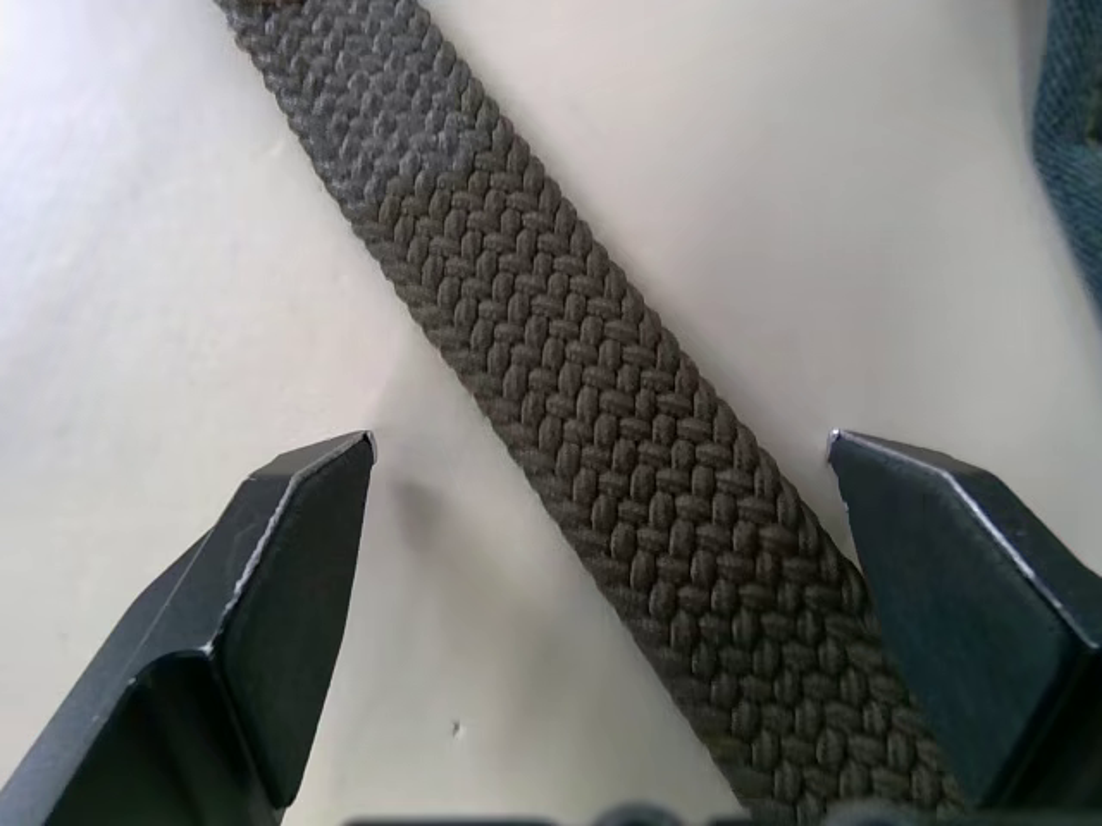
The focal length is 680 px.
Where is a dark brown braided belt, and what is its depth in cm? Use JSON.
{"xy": [725, 577], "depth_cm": 9.1}
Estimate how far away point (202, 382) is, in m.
0.114
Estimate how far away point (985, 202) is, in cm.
11.8
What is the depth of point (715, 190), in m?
0.119
